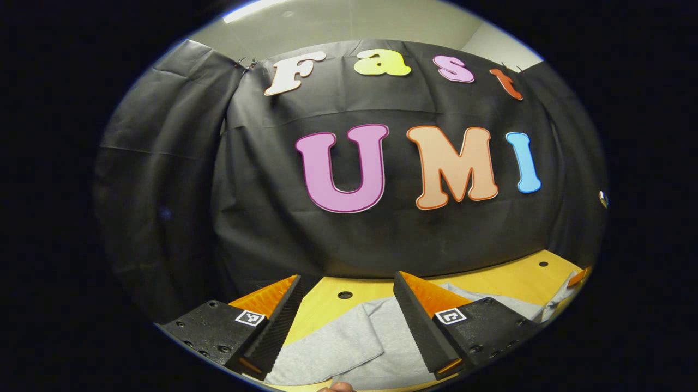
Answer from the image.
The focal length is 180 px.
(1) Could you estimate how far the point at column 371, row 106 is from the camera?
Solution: 0.522m
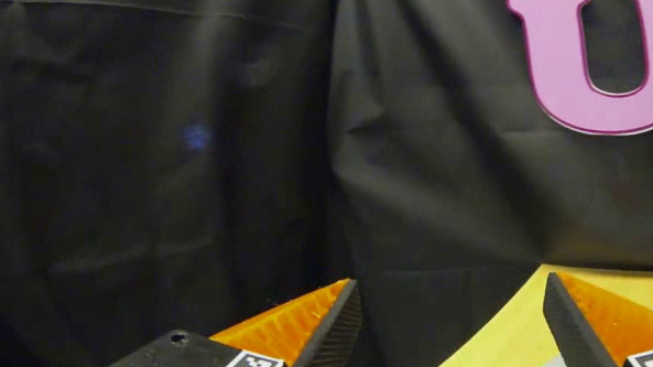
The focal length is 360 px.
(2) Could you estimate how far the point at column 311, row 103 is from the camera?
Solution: 0.661m
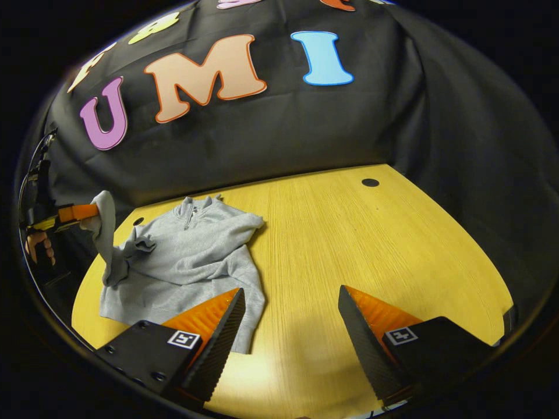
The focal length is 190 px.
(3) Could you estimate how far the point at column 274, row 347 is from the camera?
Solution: 0.196m
